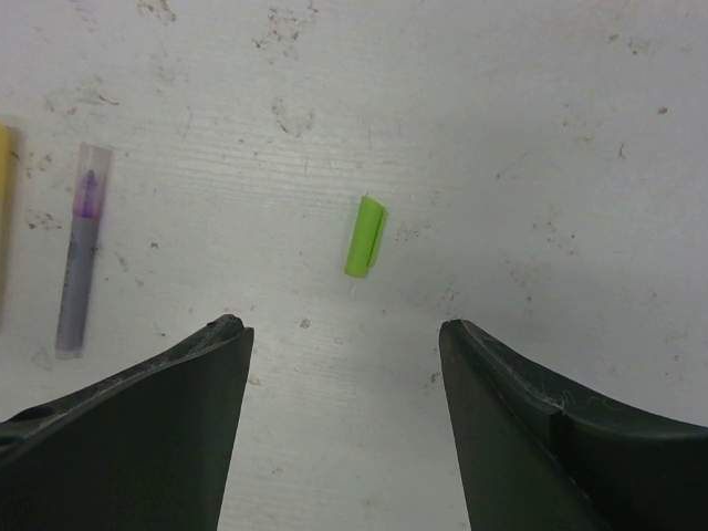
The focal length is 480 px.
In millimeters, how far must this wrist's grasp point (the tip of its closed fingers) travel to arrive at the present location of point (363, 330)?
117

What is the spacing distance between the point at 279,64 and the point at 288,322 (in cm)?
13.9

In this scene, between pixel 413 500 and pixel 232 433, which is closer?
pixel 232 433

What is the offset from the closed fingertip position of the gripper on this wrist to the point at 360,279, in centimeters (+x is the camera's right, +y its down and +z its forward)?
(0.7, -1.0, 11.3)

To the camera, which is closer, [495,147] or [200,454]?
[200,454]

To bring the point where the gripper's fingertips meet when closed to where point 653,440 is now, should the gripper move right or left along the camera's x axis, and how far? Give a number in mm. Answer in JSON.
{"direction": "right", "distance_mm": 32}

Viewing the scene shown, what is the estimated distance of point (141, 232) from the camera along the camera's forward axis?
0.265m

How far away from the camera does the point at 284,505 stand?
276mm

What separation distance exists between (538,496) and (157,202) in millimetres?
244

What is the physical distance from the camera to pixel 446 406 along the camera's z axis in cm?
26.7

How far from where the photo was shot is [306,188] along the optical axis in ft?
0.852

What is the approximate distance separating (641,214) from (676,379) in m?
0.094

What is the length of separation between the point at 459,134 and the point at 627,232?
10.4cm

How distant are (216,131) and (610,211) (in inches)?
8.49

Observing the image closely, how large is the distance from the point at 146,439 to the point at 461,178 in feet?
0.708

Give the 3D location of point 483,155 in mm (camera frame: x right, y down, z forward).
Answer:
(69, -58, 255)

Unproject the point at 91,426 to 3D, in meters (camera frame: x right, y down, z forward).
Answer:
(-0.035, 0.022, 0.064)

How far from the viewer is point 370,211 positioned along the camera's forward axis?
9.90 inches

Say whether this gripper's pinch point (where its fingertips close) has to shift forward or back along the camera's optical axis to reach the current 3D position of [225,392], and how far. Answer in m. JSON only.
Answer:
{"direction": "back", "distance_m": 0.029}

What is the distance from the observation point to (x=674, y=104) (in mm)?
249

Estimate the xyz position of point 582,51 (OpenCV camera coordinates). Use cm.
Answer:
(11.9, -11.2, 24.8)

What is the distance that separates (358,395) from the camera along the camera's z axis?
268 mm

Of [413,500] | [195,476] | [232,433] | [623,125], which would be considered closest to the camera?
[195,476]

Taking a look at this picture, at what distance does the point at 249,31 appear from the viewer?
25.4cm

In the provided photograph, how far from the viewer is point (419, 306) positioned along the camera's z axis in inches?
10.35

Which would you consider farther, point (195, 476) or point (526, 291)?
point (526, 291)

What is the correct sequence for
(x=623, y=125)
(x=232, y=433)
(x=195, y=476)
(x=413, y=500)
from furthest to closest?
(x=413, y=500) > (x=623, y=125) > (x=232, y=433) > (x=195, y=476)
